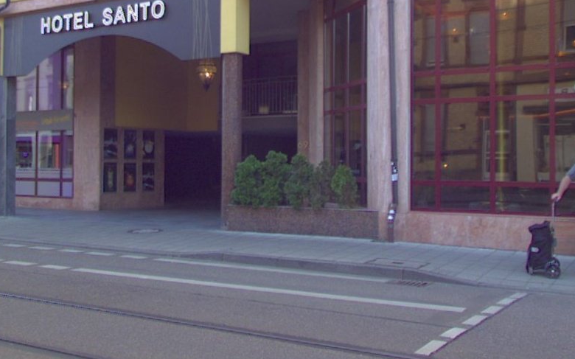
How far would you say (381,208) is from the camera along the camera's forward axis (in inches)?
517

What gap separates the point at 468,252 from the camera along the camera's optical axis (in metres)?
12.0

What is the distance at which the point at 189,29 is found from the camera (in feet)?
49.4

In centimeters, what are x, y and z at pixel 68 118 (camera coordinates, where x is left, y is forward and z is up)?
(633, 2071, 171)

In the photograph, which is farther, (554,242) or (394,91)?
(394,91)

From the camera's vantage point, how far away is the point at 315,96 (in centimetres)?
1603

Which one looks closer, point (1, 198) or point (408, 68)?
point (408, 68)

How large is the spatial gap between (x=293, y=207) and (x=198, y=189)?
59.3ft

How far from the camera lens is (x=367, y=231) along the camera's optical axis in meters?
13.2

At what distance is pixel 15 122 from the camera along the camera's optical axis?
1832 centimetres

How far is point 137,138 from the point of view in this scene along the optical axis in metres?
21.6

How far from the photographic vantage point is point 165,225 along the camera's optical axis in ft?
53.6

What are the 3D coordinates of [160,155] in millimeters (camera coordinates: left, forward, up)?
(3969, 22571, 732)

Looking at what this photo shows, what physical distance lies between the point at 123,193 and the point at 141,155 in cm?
135

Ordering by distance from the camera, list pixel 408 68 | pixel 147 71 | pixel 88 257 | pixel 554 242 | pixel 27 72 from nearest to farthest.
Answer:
1. pixel 554 242
2. pixel 88 257
3. pixel 408 68
4. pixel 27 72
5. pixel 147 71

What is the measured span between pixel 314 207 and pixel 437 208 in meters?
2.23

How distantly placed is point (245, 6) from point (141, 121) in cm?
796

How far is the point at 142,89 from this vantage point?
21.7 m

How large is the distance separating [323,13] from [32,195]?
10.7 metres

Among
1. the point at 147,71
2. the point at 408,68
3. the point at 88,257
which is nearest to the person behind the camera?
the point at 88,257

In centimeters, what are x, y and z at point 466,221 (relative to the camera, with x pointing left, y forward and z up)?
(-291, 1242, -66)

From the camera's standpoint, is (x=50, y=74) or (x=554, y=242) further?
(x=50, y=74)

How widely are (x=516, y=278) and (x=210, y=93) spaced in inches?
583
